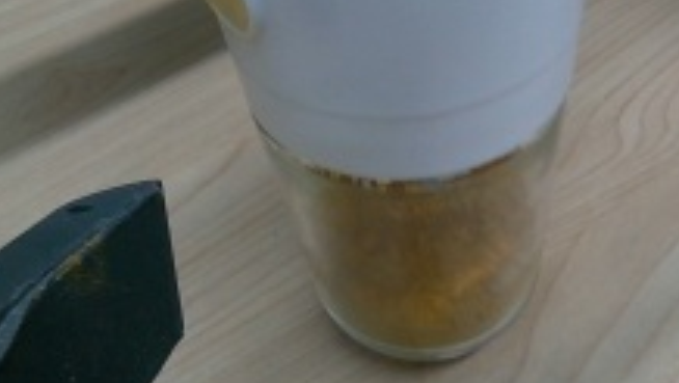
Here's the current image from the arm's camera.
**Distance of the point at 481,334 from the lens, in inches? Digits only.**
6.2

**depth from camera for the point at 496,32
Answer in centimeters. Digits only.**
8.9

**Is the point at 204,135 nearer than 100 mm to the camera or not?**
no

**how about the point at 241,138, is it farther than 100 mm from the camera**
yes

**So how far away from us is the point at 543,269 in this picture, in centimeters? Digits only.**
17.8

